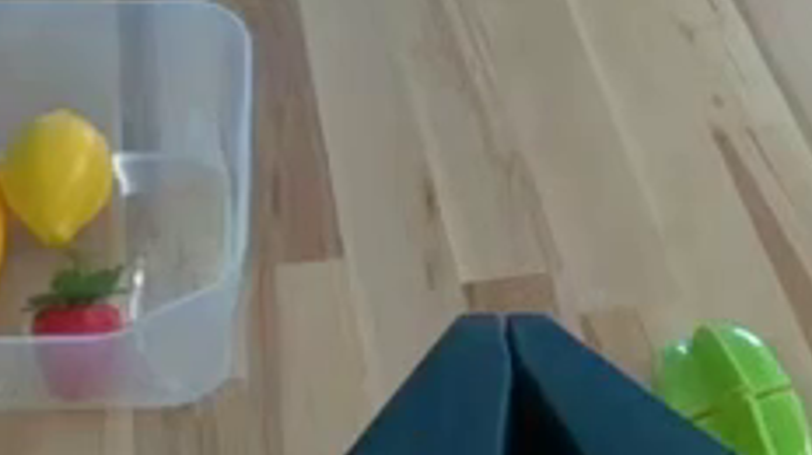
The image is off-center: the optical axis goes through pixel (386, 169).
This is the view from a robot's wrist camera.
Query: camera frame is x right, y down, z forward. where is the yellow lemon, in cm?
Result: (-13.0, 0.4, 43.9)
